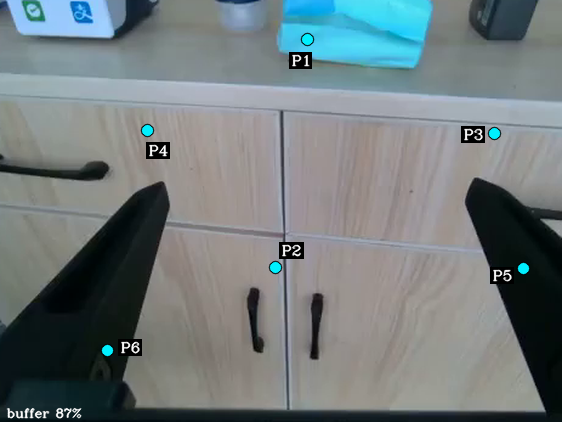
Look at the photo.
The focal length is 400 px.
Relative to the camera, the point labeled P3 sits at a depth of 0.27 m.
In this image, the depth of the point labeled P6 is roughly 0.08 m.
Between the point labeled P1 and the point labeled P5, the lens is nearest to the point labeled P5.
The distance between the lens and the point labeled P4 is 0.31 m.
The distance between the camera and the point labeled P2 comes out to 0.42 m.
